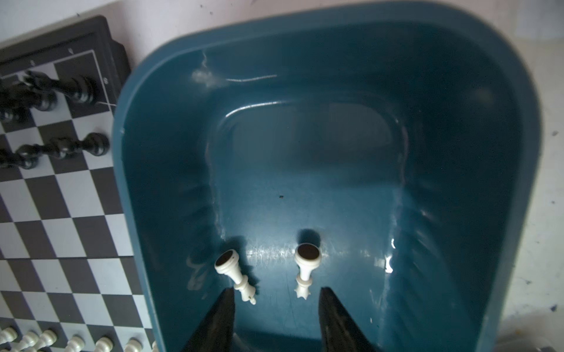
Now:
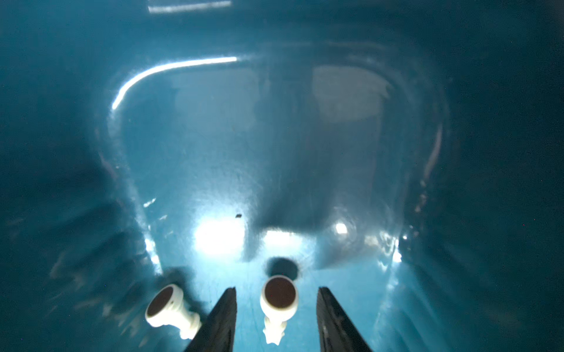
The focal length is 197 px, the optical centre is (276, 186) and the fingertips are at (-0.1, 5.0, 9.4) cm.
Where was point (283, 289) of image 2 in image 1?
[310, 249]
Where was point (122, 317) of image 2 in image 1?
[197, 267]
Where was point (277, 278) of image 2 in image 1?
[305, 244]
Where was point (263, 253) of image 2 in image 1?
[296, 226]
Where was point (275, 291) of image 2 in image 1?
[304, 250]
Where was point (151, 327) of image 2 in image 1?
[217, 274]
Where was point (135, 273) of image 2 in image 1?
[209, 237]
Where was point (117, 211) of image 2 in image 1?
[207, 192]
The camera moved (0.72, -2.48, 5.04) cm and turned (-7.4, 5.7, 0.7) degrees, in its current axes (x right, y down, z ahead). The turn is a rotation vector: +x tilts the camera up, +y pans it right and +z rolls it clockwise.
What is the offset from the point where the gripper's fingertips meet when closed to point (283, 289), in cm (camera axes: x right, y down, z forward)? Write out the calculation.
Match in image 1: (310, 249)
Lens distortion: small
With the camera's turn undone = (310, 249) rotated by (7.4, -5.7, -0.7) degrees = (290, 221)
Disparity in y = 221 - 289 = -68 px
Pixels from centre = 221 - 186 = 35 px
Depth = (focal length * move down - pixels from centre * move ahead) / disparity = (197 * (-2.48) - 35 * 5.04) / (-68) = (-488.56 - 176.4) / (-68) = -664.96 / (-68) = 9.8 cm
Right of the camera: about 0.4 cm
Down from the camera: about 4.8 cm
From the fingertips = (right, down, depth) - fingertips = (0.4, 4.8, 9.8) - (-0.1, 5.0, 9.4) = (0.5, -0.2, 0.4) cm
Would closing now pinch that exact spot? yes
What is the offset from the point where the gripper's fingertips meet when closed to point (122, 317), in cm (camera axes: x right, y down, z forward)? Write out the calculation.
Match in image 1: (197, 267)
Lens distortion: small
With the camera's turn undone = (197, 267) rotated by (7.4, -5.7, -0.7) degrees = (178, 243)
Disparity in y = 243 - 317 = -74 px
Pixels from centre = 243 - 186 = 57 px
Depth = (focal length * move down - pixels from centre * move ahead) / disparity = (197 * (-2.48) - 57 * 5.04) / (-74) = (-488.56 - 287.28) / (-74) = -775.84 / (-74) = 10.5 cm
Right of the camera: about -8.2 cm
Down from the camera: about 6.5 cm
From the fingertips = (right, down, depth) - fingertips = (-8.2, 6.5, 10.5) - (-0.1, 5.0, 9.4) = (-8.1, 1.5, 1.1) cm
Would closing now pinch that exact spot? no
